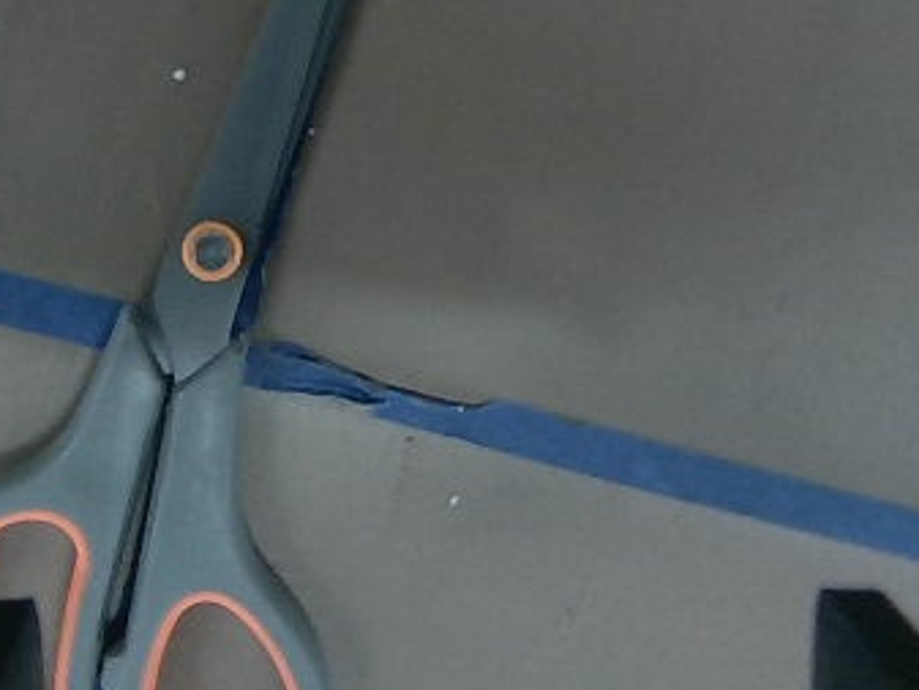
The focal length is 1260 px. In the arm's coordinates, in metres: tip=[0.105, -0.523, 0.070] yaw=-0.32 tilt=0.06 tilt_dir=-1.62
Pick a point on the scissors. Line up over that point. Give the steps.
Scissors: pixel (134, 478)
Spot straight below the gripper: (381, 414)
Offset right in the picture ≈ -0.046 m
Offset up in the picture ≈ -0.010 m
Picture right, in the arm's axes = (cos(yaw), sin(yaw)) = (cos(-0.32), sin(-0.32)) = (0.949, -0.315)
Picture up, in the arm's axes = (-sin(yaw), cos(yaw)) = (0.315, 0.949)
Move = offset right × picture right + offset up × picture up = -0.046 × (0.949, -0.315) + (-0.010) × (0.315, 0.949) = (-0.047, 0.005) m
Goal = tip + move = (0.105, -0.523) + (-0.047, 0.005) = (0.058, -0.518) m
Length of the move = √((-0.047)² + 0.005²) = 0.047 m
Lined up before the move (within 0.02 m)? 0.047 ≥ 0.02, so no
